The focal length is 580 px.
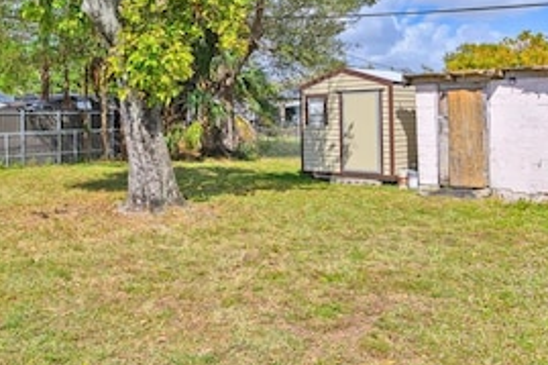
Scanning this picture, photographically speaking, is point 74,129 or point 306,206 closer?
point 306,206

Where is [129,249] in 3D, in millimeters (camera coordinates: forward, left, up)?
(6232, 1580, -710)

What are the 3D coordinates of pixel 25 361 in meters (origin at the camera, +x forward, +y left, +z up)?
(3.35, 1.46, -1.04)

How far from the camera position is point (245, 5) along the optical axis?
25.9 feet

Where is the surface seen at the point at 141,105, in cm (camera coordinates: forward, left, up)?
(817, 193, 113)

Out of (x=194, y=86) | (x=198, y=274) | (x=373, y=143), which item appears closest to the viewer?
(x=198, y=274)

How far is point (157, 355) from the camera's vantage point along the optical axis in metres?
3.59

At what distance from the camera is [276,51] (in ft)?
59.0

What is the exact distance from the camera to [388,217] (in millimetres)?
8400

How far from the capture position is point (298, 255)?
20.3ft

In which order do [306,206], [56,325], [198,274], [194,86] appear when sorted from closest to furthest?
1. [56,325]
2. [198,274]
3. [306,206]
4. [194,86]

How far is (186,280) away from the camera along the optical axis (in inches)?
206

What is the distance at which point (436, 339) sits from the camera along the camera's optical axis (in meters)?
4.09

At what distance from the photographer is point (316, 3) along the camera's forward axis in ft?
56.4

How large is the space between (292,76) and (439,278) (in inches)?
576

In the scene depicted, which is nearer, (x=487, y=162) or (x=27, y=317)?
(x=27, y=317)

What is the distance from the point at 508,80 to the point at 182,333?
7.45m

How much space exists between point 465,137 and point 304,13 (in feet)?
28.8

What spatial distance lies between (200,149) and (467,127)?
8969 mm

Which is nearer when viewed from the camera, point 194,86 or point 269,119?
point 194,86

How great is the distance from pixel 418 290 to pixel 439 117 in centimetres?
569

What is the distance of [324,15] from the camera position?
687 inches

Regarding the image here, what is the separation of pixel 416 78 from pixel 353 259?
5.05 meters
